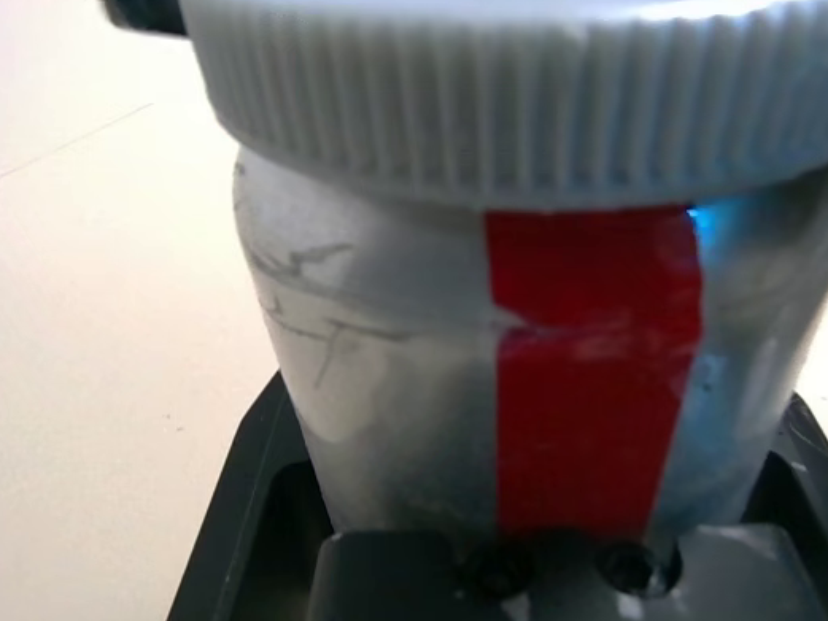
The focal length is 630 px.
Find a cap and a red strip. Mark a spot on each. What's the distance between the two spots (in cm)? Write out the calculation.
Cap: at (495, 54), depth ≈ 4.5 cm
Red strip: at (599, 285), depth ≈ 5.4 cm
Gap in the image plane ≈ 1.9 cm
Depth gap = 5.4 − 4.5 = 0.9 cm
Distance = √(gap in the image plane² + depth gap²) = √(1.9² + 0.9²) = 2.1 cm
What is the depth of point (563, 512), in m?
0.064
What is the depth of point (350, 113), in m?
0.050
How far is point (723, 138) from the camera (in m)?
0.050
